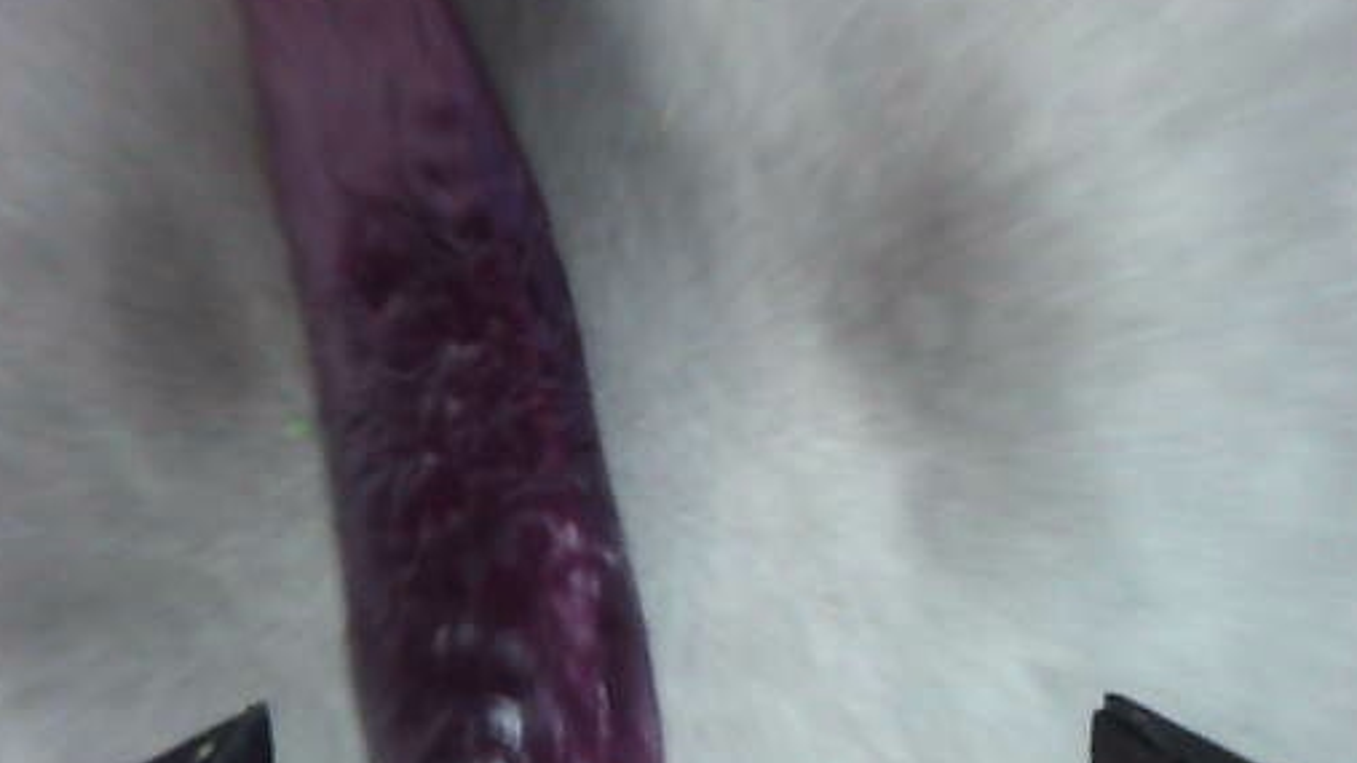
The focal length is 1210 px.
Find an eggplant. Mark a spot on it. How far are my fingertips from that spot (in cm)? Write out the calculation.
Where the fingertips would meet: at (686, 742), depth ≈ 13.3 cm
Eggplant: at (501, 681), depth ≈ 15.9 cm
Ahead = object depth − fingertip depth = 15.9 − 13.3 = 2.6 cm
Right of the fingertips ≈ -2.4 cm
Down from the fingertips ≈ -0.3 cm
Straight-line distance = √(ahead² + right² + down²) = √(2.6² + (-2.4)² + (-0.3)²) = 3.6 cm
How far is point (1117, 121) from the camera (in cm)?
19.7
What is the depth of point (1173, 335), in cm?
19.9
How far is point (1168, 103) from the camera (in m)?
0.20
